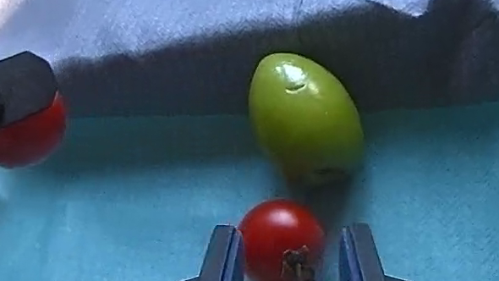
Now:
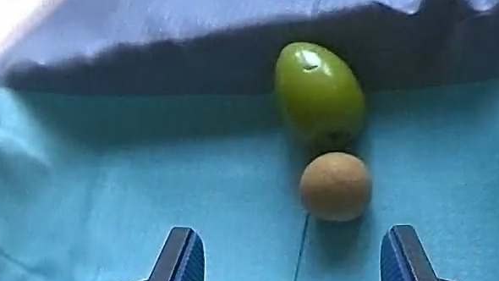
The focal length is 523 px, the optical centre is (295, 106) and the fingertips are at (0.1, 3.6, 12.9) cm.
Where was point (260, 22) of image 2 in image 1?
[232, 28]
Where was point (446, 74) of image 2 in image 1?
[460, 93]
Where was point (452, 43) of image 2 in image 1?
[468, 55]
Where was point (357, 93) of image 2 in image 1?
[352, 120]
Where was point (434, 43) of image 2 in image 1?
[445, 55]
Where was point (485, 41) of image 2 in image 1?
out of view
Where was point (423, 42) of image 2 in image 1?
[431, 54]
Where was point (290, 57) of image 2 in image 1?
[269, 73]
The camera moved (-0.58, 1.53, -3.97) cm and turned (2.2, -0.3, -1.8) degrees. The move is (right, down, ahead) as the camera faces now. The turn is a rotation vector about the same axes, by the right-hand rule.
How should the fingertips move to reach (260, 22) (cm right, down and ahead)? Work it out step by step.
Match in image 1: (232, 28)
Lens distortion: small
Corrected for the turn = (232, 28) rotated by (-2.2, 0.3, 1.8) degrees = (237, 47)
Shift in y = 47 - 22 = 25 px
Pixels from centre = 47 - 106 = -59 px
Depth = (focal length × move down - pixels from centre × move ahead) / shift = (523 × 1.53 - (-59) × (-3.97)) / 25 = (800.19 - 234.23) / 25 = 565.96 / 25 = 22.6 cm
Right of the camera = (x - centre x) × depth / focal length = (260 - 295) × 22.6 / 523 = -1.5 cm
Down from the camera = (y - centre y) × depth / focal length = (22 - 106) × 22.6 / 523 = -3.6 cm
From the fingertips = (right, down, depth) - fingertips = (-1.5, -3.6, 22.6) - (0.1, 3.6, 12.9) = (-1.6, -7.2, 9.7) cm
Is that point where the fingertips would close? no
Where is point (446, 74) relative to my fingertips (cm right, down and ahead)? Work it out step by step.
Match in image 1: (460, 93)
Lens distortion: small
Corrected for the turn = (460, 93) rotated by (-2.2, 0.3, 1.8) degrees = (463, 118)
Shift in y = 118 - 74 = 44 px
Pixels from centre = 118 - 106 = 12 px
Depth = (focal length × move down - pixels from centre × move ahead) / shift = (523 × 1.53 - 12 × (-3.97)) / 44 = (800.19 - (-47.64)) / 44 = 847.83 / 44 = 19.3 cm
Right of the camera = (x - centre x) × depth / focal length = (446 - 295) × 19.3 / 523 = 5.6 cm
Down from the camera = (y - centre y) × depth / focal length = (74 - 106) × 19.3 / 523 = -1.2 cm
From the fingertips = (right, down, depth) - fingertips = (5.6, -1.2, 19.3) - (0.1, 3.6, 12.9) = (5.5, -4.8, 6.4) cm
Is that point where the fingertips would close? no
